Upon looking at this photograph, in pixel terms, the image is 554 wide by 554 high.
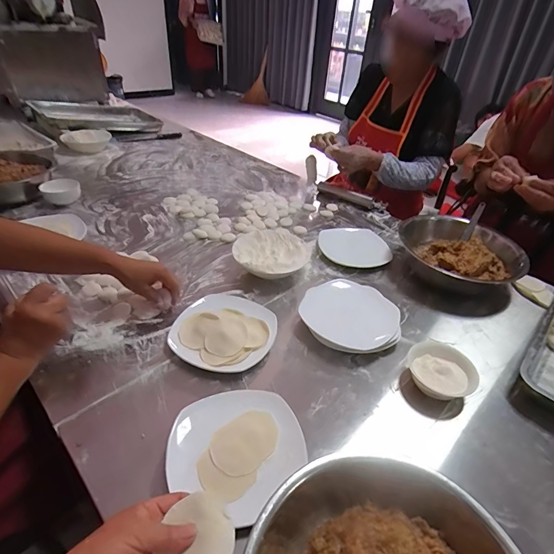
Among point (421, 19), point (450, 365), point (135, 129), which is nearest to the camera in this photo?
point (450, 365)

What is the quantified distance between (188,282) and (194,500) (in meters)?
0.479

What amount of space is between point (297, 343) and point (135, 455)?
30.6cm

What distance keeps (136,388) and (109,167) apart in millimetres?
950

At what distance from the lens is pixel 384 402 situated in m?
0.566

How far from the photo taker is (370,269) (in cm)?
84.2

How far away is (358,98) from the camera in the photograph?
1235mm

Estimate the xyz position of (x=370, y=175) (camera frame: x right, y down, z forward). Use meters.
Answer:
(0.328, -0.355, 1.242)

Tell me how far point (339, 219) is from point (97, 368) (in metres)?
0.740

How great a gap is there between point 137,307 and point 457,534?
0.602m

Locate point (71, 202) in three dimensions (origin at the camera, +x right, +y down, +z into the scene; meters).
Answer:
(-0.578, -0.209, 1.015)

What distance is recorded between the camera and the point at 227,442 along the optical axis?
48.2 cm

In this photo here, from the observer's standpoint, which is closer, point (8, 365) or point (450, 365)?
point (8, 365)

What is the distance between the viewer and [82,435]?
0.497 meters

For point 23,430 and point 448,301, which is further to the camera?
point 448,301

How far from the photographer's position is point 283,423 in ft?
1.664

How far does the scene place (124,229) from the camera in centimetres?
92.1

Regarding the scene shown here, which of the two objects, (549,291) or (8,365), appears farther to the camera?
(549,291)

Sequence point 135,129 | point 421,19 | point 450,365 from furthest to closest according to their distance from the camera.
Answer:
point 135,129 > point 421,19 > point 450,365

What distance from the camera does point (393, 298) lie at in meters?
0.768

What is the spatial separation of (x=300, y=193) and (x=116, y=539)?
106.9 cm

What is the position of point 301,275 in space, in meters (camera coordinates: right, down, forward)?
(0.055, -0.002, 0.807)

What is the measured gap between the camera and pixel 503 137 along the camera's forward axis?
101.3cm
